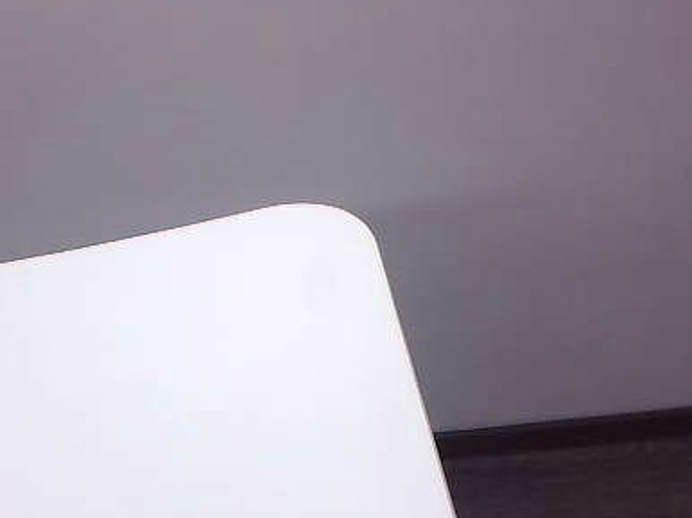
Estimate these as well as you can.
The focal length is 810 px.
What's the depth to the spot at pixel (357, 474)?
341 millimeters

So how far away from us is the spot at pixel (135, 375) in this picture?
391 millimeters

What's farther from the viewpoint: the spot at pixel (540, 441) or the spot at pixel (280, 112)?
the spot at pixel (540, 441)

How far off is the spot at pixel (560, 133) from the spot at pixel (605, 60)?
83 millimeters

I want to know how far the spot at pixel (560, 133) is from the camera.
845 millimeters

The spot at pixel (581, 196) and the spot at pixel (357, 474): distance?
630 millimeters

